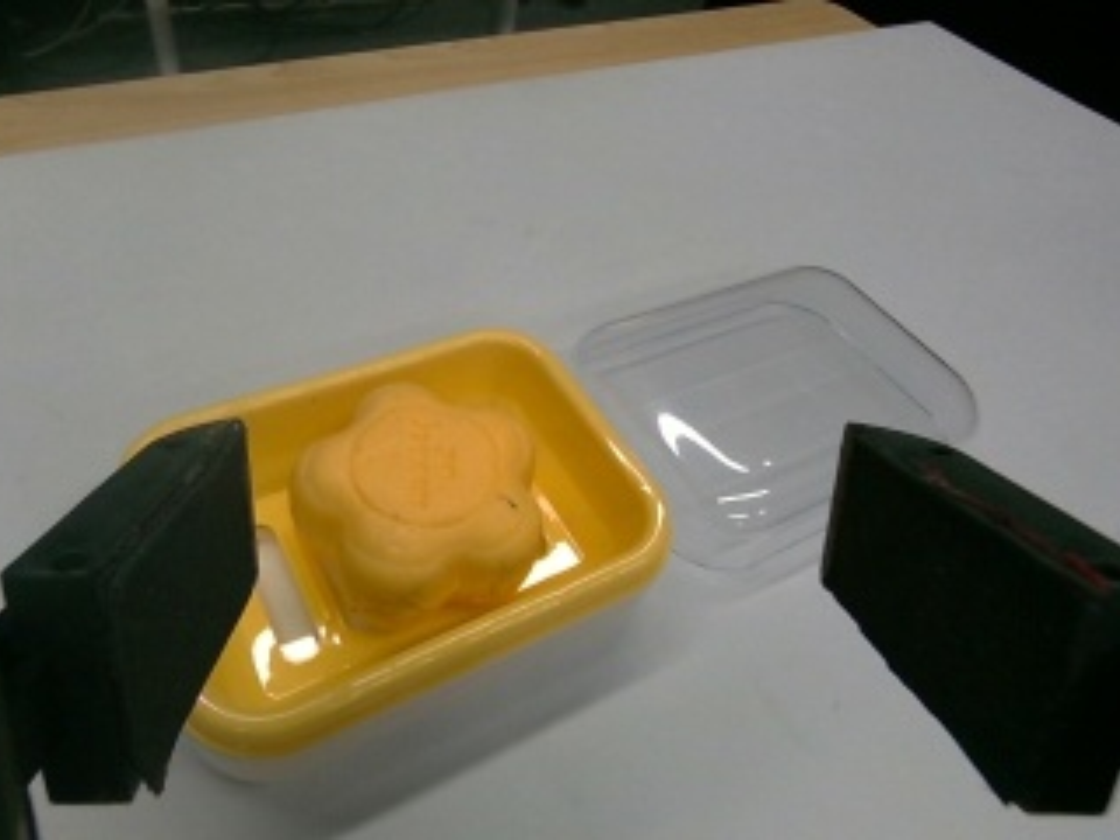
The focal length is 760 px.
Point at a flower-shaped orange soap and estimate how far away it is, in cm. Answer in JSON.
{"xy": [411, 488], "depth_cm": 18.3}
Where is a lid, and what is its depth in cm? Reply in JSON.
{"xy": [736, 376], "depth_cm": 28.8}
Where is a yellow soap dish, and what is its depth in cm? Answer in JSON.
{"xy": [365, 673], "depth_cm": 16.4}
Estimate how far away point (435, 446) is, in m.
0.192
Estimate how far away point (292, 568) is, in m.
0.209
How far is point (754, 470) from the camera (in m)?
0.259
